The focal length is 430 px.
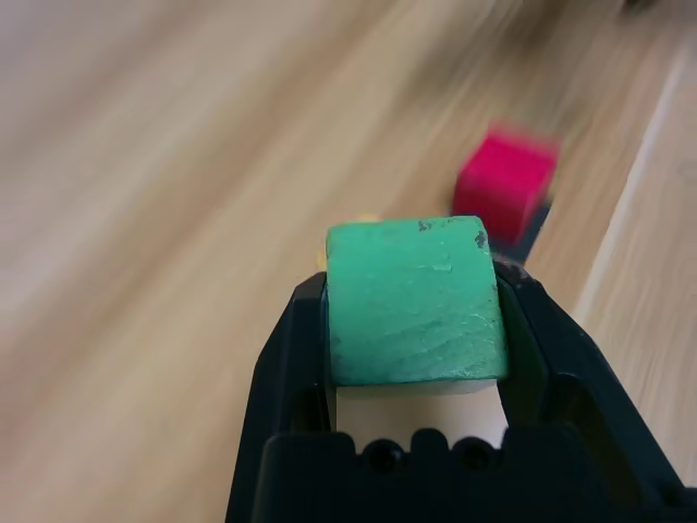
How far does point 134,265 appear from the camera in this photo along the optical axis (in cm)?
25.6

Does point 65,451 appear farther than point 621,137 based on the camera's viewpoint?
No

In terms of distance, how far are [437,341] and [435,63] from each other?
270 millimetres

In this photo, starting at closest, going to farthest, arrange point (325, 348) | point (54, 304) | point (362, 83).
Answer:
point (325, 348) → point (54, 304) → point (362, 83)

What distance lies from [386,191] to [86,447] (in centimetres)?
20.9

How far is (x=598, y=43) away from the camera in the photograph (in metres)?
0.308

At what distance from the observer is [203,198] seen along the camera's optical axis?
0.275 metres

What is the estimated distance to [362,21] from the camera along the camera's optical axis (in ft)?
1.138

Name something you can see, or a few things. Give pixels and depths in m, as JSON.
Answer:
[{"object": "small matte green cube", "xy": [414, 300], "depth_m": 0.109}]

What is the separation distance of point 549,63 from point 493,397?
242 millimetres

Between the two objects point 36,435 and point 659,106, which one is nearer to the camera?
point 36,435

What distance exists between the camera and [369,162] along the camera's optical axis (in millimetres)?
277

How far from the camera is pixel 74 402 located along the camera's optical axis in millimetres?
218

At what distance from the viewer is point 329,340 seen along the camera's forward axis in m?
0.107

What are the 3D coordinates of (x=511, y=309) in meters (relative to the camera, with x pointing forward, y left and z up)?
(0.101, -0.038, -0.011)

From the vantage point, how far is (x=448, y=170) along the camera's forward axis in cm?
26.8

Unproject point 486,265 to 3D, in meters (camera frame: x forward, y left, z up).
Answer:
(0.111, -0.035, -0.001)

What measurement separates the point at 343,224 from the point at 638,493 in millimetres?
84
